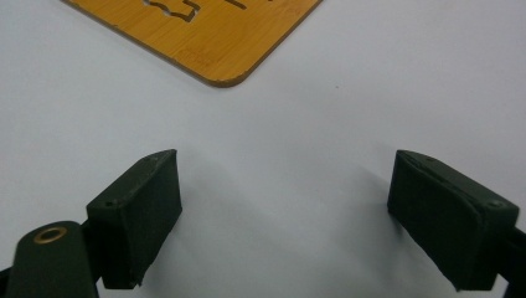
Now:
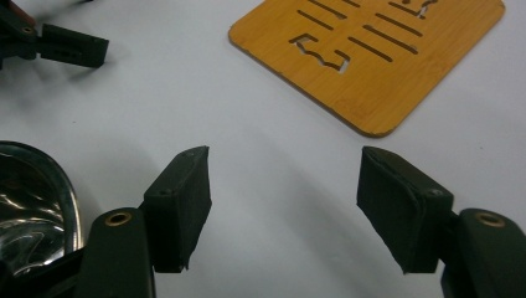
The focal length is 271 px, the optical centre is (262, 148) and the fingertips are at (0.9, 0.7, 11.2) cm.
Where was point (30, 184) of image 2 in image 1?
out of view
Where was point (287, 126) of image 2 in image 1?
[119, 84]
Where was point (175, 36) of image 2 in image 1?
out of view
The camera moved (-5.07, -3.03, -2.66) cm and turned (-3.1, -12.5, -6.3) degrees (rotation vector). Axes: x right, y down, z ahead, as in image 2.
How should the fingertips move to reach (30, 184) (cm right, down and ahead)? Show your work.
In image 1: out of view, so can't triangulate
Estimated depth ≈ 14.4 cm
Right of the camera ≈ -12.5 cm
Down from the camera ≈ 1.9 cm
Offset = (right, down, depth) - fingertips = (-12.5, 1.9, 14.4) - (0.9, 0.7, 11.2) = (-13.4, 1.2, 3.2) cm
Between the fingers? no
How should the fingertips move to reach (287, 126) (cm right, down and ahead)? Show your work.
In image 1: (119, 84)
Lens distortion: small
With the camera's turn undone = (119, 84) rotated by (3.1, 12.5, 6.3) degrees = (194, 63)
Parallax in x = 194 - 287 = -93 px
Pixels from centre = 194 - 262 = -68 px
Depth = (focal length · move right - pixels from centre · move ahead) / parallax = (271 · (-5.07) - (-68) · (-2.66)) / (-93) = (-1373.97 - 180.88) / (-93) = -1554.85 / (-93) = 16.7 cm
Right of the camera = (x - centre x) · depth / focal length = (287 - 262) · 16.7 / 271 = 1.5 cm
Down from the camera = (y - centre y) · depth / focal length = (126 - 148) · 16.7 / 271 = -1.4 cm
Offset = (right, down, depth) - fingertips = (1.5, -1.4, 16.7) - (0.9, 0.7, 11.2) = (0.6, -2.1, 5.5) cm
Between the fingers? no
